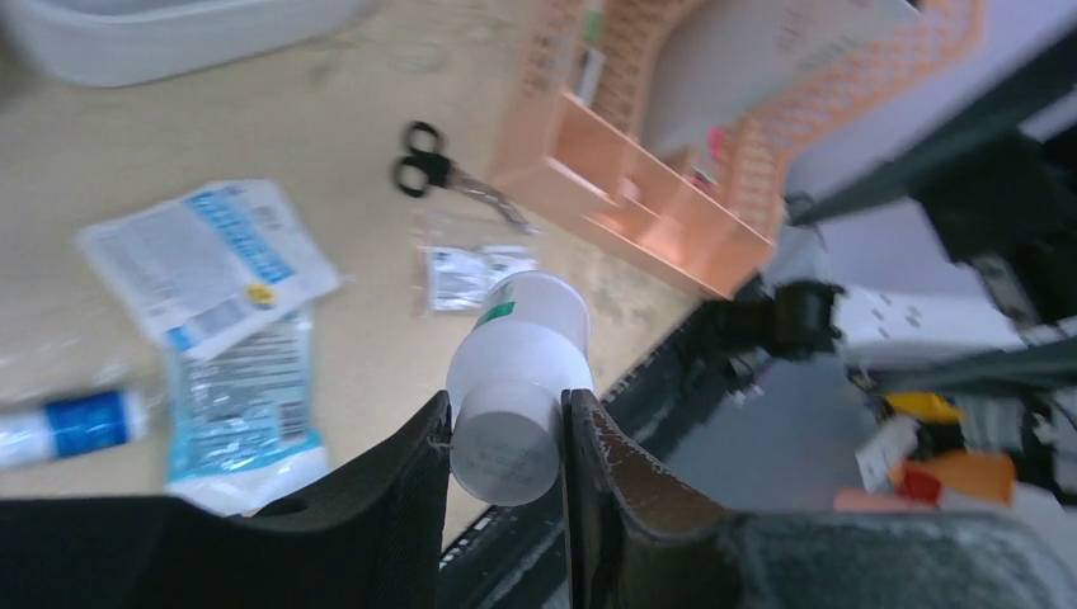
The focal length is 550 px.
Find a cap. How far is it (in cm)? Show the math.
Position in the image: (506, 434)
Edge pixels: (504, 379), (504, 505)
Apparent size = 505 - 379 = 126 px
Physical size ~ 3.2 cm
Distance from the camera = focal length * physical size / apparent size = 550 * 3.2 / 126 = 14.0 cm
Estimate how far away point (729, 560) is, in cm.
4.0
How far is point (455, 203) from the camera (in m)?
0.467
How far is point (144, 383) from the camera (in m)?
0.329
